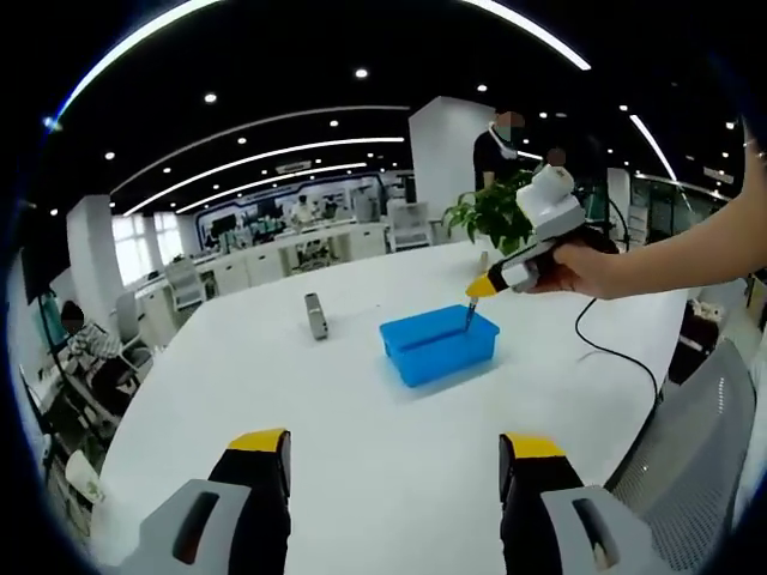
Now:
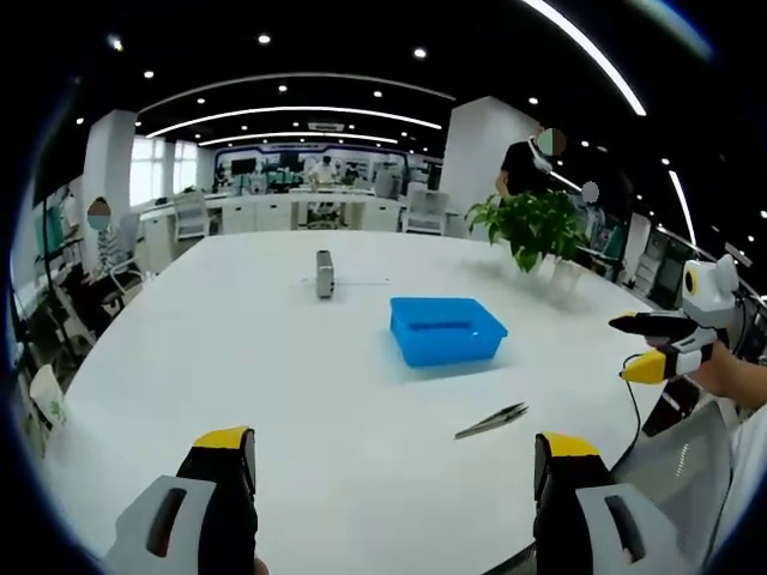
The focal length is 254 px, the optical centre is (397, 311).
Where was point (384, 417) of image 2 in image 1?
[390, 441]
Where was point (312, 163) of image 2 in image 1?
[290, 206]
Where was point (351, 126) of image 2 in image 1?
[318, 160]
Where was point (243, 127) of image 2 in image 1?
[215, 186]
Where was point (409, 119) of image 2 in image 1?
[370, 139]
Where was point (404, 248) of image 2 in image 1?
[389, 269]
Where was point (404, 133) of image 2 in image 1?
[370, 154]
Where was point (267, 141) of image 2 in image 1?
[242, 195]
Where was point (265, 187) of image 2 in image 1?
[251, 240]
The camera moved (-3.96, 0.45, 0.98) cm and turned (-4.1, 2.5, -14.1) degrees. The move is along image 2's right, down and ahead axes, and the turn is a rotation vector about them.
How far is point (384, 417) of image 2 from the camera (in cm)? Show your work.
In image 1: (390, 441)
Lens distortion: too large to triangulate
Depth by eye ≈ 26.8 cm
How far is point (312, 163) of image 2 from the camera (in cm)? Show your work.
In image 1: (290, 206)
Lens distortion: too large to triangulate
Depth by eye ≈ 444.6 cm
